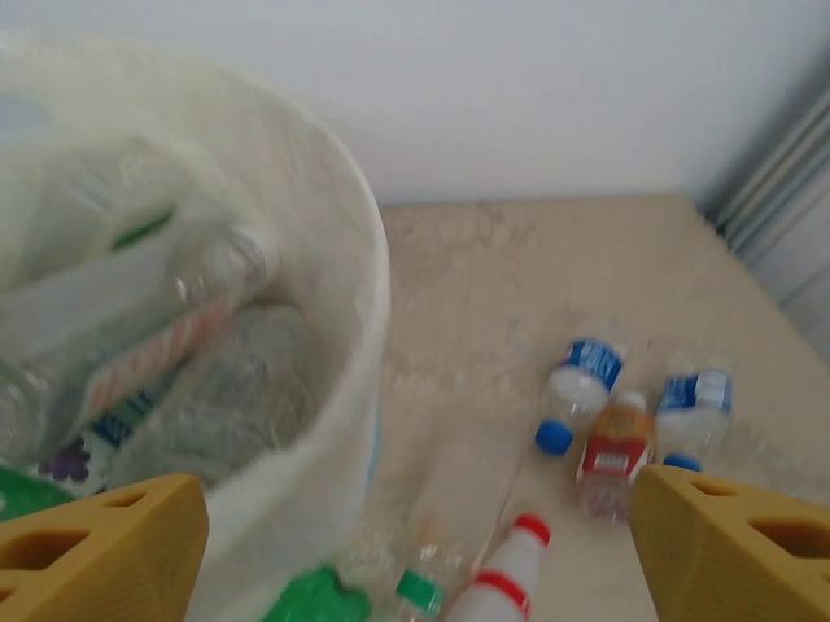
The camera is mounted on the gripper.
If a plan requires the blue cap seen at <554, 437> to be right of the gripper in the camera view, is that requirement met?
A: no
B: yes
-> B
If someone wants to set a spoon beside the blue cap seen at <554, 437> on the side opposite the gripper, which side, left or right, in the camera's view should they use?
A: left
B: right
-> B
